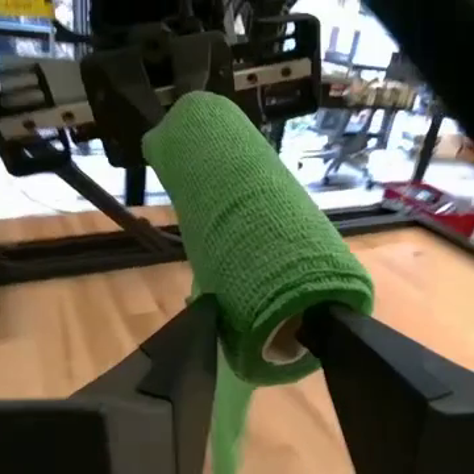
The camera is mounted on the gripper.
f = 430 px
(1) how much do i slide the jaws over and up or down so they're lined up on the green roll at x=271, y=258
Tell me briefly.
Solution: Move 0.1cm to the left and 1.4cm up to align with the green roll at x=271, y=258.
